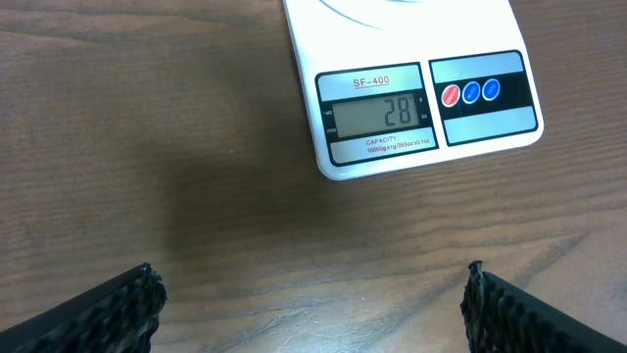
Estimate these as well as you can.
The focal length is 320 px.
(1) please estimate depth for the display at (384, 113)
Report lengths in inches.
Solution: 7.5 inches.
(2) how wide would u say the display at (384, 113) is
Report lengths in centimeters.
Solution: 1.9 centimeters.
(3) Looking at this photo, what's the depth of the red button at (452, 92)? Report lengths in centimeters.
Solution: 19.8 centimeters.
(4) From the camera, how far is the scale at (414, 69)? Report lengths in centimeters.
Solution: 19.6 centimeters.
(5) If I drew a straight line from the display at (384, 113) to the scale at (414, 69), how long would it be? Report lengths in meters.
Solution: 0.036 meters.
